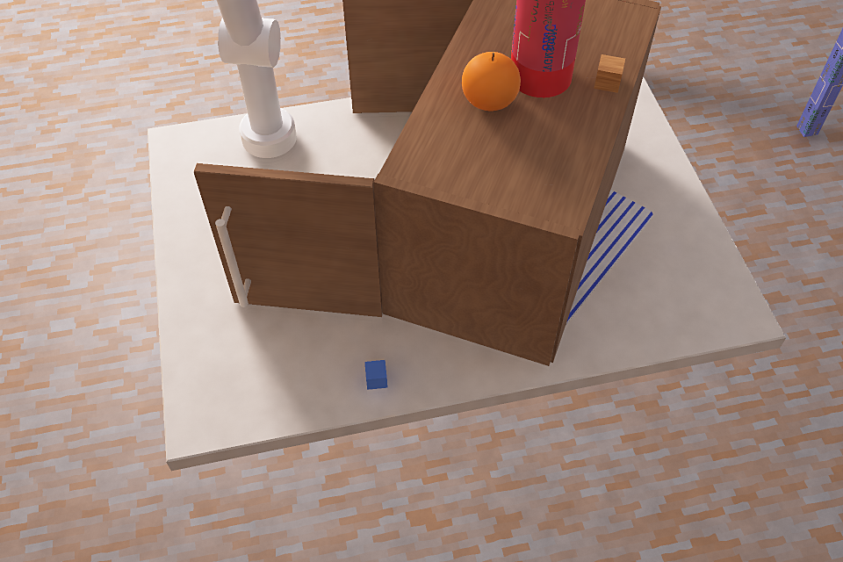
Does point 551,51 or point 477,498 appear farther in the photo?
point 477,498

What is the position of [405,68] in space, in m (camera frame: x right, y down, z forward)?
(-0.025, -0.323, 1.339)

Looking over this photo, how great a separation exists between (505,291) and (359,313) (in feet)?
0.751

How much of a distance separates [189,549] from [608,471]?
2.994 ft

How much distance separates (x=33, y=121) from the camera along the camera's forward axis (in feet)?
8.463

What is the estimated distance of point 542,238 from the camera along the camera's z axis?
3.104 ft

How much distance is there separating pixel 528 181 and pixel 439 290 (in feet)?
0.642

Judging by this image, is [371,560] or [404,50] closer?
[404,50]

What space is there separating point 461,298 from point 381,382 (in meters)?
0.147

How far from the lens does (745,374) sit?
2079 mm

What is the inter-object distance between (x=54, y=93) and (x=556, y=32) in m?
2.109

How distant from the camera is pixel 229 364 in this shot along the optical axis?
3.752 feet

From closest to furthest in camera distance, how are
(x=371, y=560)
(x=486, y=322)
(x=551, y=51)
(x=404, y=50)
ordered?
(x=551, y=51)
(x=486, y=322)
(x=404, y=50)
(x=371, y=560)

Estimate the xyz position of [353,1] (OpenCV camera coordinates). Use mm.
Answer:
(-96, -393, 1238)

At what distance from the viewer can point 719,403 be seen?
6.675 ft

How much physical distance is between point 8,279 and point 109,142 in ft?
1.669

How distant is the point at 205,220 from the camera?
128.5 cm

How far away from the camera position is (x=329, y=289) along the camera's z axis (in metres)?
1.143

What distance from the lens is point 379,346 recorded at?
1.159 metres

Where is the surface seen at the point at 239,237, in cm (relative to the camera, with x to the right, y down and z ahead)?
(-22.2, -5.3, 107.5)

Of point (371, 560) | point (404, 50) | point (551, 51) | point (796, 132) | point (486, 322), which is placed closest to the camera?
point (551, 51)

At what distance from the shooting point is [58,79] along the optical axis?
8.810 ft
